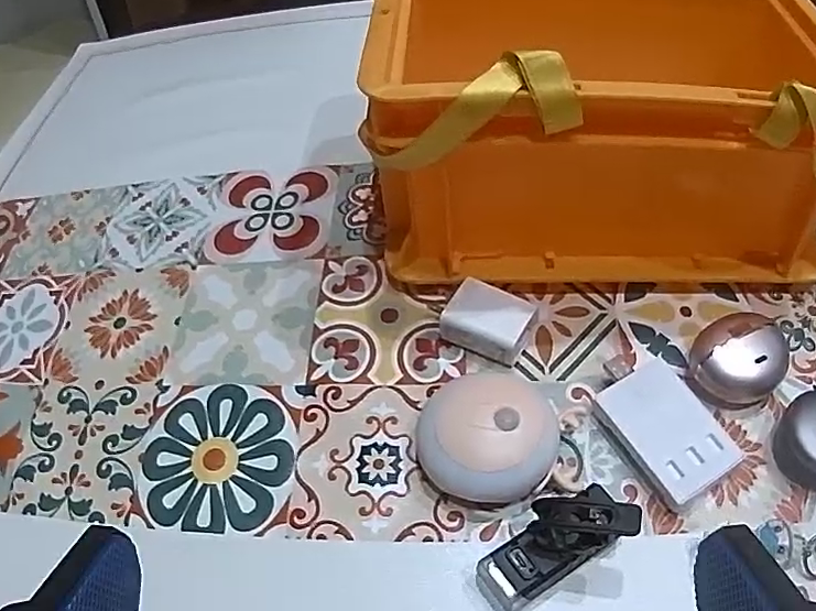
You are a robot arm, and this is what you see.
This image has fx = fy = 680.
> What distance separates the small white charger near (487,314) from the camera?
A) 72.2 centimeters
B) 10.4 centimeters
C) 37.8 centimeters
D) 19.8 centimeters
C
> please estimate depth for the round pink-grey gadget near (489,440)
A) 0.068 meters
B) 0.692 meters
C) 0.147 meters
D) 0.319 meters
D
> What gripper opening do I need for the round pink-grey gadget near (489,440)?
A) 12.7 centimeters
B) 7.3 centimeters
B
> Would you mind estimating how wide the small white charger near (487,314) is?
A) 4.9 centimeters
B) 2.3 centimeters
A
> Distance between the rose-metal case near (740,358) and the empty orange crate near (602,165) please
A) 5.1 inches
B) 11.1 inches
A
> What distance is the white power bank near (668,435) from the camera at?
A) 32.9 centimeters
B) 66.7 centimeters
A
